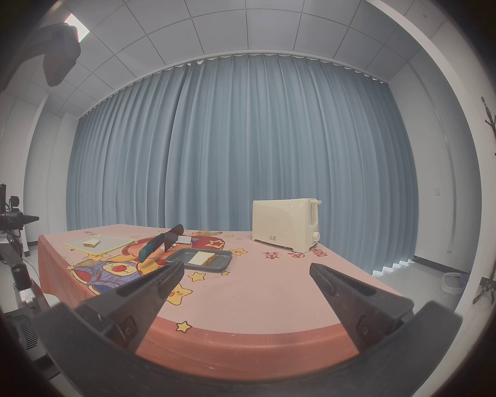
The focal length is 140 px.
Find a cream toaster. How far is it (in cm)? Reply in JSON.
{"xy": [288, 223], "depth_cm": 39.8}
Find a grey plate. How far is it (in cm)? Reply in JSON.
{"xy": [219, 264], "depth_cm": 30.1}
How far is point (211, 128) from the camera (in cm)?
123.7
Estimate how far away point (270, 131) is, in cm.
118.9
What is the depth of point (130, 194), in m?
1.294
